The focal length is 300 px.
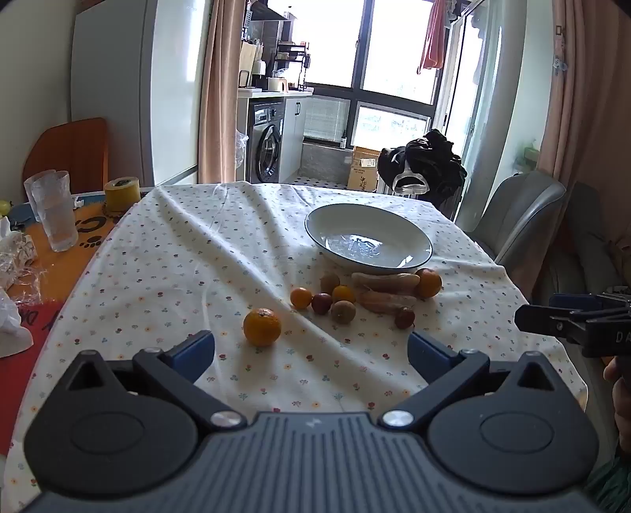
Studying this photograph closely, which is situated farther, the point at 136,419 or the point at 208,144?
the point at 208,144

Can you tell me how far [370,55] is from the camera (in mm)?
2321

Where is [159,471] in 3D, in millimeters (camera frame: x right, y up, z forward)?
(-29, -39, 39)

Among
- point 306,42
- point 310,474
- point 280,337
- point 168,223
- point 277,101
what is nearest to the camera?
point 310,474

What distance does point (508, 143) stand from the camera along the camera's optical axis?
1136 millimetres

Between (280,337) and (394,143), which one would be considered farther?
(394,143)

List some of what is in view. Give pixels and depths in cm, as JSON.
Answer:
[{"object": "worktop", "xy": [189, 245], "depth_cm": 43.3}, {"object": "yellow tape roll", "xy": [122, 193], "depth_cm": 49.9}]

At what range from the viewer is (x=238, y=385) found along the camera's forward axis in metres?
0.254

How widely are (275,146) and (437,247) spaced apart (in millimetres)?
1902

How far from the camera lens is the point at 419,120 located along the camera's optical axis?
2.594 meters

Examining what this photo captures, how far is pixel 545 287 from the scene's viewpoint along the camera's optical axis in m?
1.134

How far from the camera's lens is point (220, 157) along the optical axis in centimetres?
132.9

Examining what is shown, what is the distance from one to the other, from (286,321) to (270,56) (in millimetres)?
3039

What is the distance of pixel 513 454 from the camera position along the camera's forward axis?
0.040 metres

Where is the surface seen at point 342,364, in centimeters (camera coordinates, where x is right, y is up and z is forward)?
(3.0, -10.2, 28.3)

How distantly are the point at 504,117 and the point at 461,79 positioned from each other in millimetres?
991

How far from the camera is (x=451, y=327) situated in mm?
354

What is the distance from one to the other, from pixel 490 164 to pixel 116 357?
1594 millimetres
